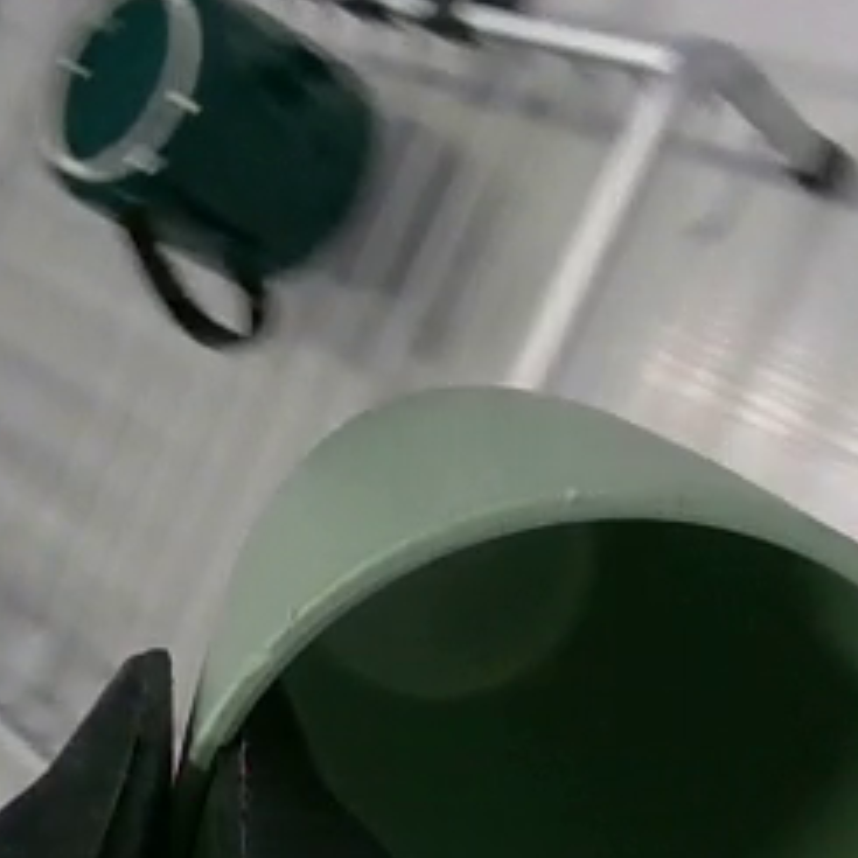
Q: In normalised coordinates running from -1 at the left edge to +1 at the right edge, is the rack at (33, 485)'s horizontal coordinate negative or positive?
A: Negative.
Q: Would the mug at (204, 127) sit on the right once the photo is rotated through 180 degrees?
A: Yes.
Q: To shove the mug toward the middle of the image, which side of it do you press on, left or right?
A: Left.
